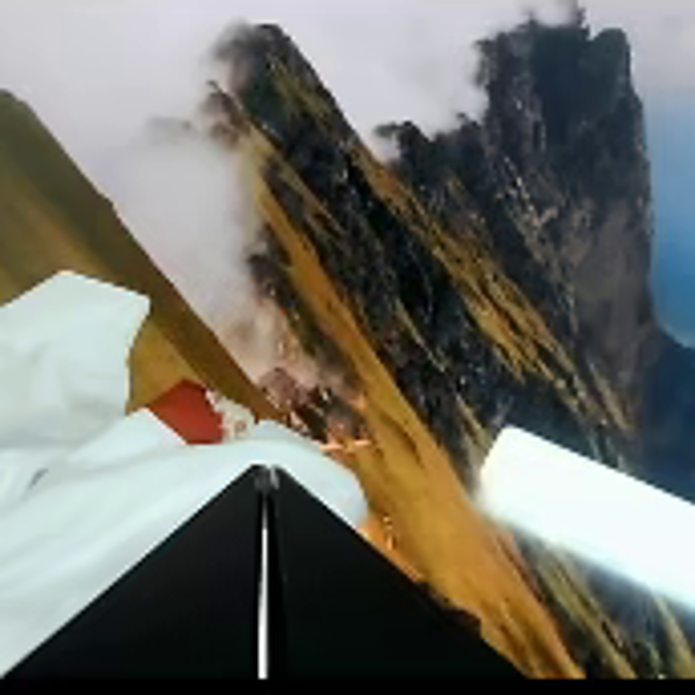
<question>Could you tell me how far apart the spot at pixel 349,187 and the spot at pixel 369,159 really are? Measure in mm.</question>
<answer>Approximately 30 mm.</answer>
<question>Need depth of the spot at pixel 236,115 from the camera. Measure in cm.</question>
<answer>Looks like 69.6 cm.</answer>
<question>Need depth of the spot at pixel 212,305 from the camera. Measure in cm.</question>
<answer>It's about 61.5 cm away.</answer>
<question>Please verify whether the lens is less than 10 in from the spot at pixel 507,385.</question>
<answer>Nope</answer>
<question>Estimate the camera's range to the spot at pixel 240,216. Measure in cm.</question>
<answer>Somewhere near 64.9 cm.</answer>
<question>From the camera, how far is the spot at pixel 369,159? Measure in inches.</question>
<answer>Maybe 26.4 in.</answer>
